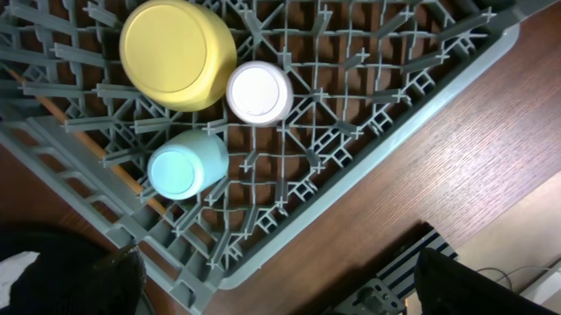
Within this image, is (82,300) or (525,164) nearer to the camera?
(82,300)

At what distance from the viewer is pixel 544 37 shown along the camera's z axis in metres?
0.34

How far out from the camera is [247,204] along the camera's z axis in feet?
1.29

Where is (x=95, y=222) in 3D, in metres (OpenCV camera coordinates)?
(-0.195, 0.070, 0.301)

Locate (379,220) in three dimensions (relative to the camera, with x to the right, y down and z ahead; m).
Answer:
(0.143, 0.089, 0.397)

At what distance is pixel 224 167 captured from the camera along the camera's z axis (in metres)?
0.34

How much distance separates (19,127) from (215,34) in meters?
0.24

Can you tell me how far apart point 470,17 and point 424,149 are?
0.16 metres

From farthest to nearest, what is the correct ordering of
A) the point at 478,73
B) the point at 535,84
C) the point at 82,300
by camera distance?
the point at 535,84
the point at 478,73
the point at 82,300

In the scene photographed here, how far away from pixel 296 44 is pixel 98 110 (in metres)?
0.27

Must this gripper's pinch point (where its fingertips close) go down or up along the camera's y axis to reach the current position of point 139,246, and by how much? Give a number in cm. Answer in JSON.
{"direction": "down", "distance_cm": 7.0}

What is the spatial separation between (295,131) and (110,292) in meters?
0.30

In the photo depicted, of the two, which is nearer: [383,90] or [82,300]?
[82,300]

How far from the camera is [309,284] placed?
42.1cm

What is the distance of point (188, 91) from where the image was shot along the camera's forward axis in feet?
0.92

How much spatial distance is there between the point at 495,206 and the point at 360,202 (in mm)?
187

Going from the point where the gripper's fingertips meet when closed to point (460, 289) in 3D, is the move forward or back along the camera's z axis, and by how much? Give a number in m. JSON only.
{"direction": "back", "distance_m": 0.023}

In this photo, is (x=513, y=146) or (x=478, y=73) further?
(x=513, y=146)

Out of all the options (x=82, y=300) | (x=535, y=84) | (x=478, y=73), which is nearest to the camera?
(x=82, y=300)

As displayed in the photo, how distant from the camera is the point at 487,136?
371 mm

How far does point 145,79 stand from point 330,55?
0.21 m

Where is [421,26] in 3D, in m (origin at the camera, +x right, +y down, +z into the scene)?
(0.174, -0.158, 0.342)

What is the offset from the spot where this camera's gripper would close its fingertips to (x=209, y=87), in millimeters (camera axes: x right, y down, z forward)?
(-69, -105, 192)

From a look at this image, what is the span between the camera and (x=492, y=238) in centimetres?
123.6

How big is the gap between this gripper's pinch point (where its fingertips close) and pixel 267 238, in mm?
300

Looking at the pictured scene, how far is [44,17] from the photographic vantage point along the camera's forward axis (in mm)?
299

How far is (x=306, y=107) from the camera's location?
13.94 inches
